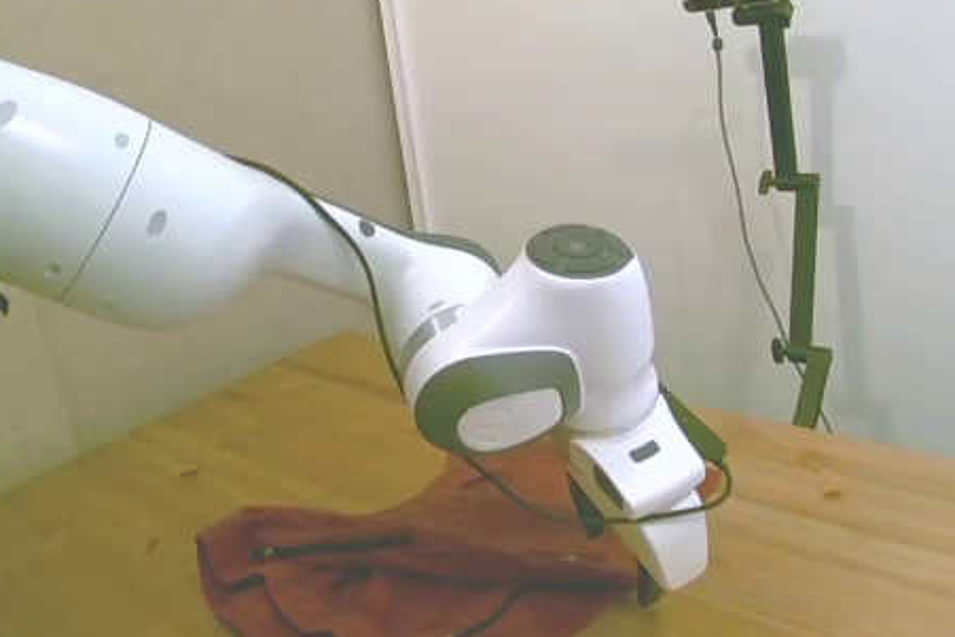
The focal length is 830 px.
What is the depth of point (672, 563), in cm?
57.2
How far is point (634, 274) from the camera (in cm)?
53.3
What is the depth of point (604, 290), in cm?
51.8
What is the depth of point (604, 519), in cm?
75.0
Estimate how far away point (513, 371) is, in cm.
51.6
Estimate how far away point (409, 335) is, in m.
0.564
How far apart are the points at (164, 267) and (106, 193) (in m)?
0.045
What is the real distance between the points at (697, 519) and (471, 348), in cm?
20.5
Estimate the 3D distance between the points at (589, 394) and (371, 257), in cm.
17.9
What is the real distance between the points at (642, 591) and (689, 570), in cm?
10.3
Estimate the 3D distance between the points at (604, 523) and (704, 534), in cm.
18.9
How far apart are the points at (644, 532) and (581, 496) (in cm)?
16.3
